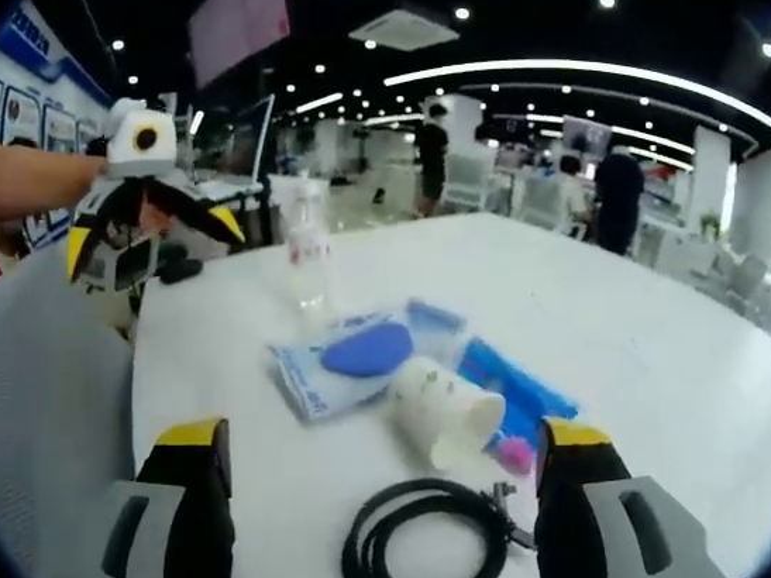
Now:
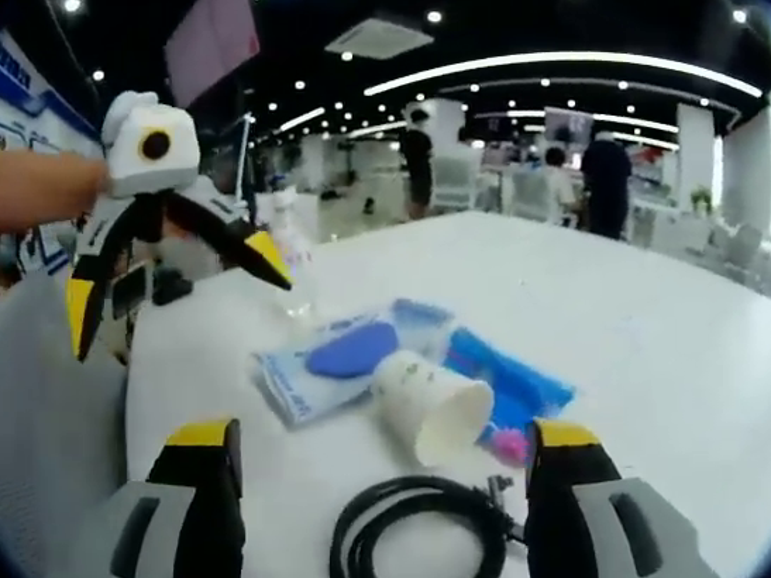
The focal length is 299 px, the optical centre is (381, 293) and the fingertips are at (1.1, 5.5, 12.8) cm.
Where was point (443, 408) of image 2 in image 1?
[460, 419]
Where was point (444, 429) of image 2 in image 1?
[458, 436]
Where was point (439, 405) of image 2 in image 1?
[456, 415]
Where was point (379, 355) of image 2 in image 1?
[397, 359]
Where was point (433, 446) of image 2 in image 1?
[446, 451]
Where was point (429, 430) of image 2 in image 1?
[444, 438]
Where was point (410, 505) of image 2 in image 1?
[420, 506]
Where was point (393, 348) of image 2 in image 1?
[409, 352]
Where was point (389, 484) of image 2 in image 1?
[402, 485]
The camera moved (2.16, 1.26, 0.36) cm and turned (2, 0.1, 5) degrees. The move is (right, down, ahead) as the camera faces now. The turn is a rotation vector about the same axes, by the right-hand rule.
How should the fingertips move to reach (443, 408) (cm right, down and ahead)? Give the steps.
Same point in image 1: (460, 419)
Lens distortion: too large to triangulate
Estimated depth ~ 17.6 cm
Right of the camera ~ 3.9 cm
Down from the camera ~ 7.3 cm
Offset = (right, down, depth) - fingertips = (3.9, 7.3, 17.6) - (1.1, 5.5, 12.8) = (2.8, 1.8, 4.8) cm
If I closed now, would that point be between the fingertips? no
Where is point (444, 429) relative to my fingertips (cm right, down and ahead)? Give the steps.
Same point in image 1: (458, 436)
Lens distortion: too large to triangulate
Estimated depth ~ 18.6 cm
Right of the camera ~ 4.3 cm
Down from the camera ~ 9.3 cm
Offset = (right, down, depth) - fingertips = (4.3, 9.3, 18.6) - (1.1, 5.5, 12.8) = (3.2, 3.8, 5.8) cm
If I closed now, would that point be between the fingertips? no
